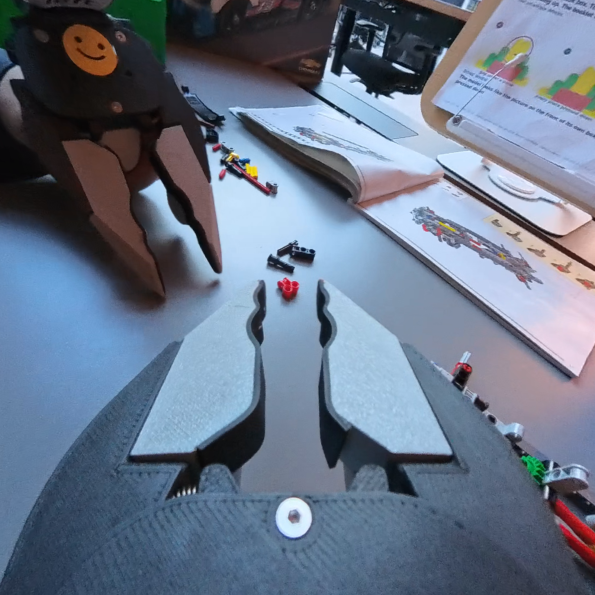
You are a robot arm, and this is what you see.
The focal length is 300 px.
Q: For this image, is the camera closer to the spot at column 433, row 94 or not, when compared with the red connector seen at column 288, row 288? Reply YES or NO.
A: NO
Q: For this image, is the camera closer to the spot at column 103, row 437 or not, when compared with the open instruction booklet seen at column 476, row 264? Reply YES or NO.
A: YES
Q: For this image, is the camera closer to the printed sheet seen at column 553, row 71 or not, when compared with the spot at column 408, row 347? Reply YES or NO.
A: NO
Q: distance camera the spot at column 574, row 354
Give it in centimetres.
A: 26.2
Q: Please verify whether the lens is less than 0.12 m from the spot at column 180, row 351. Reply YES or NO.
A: YES
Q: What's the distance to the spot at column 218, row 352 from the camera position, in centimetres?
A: 8.9
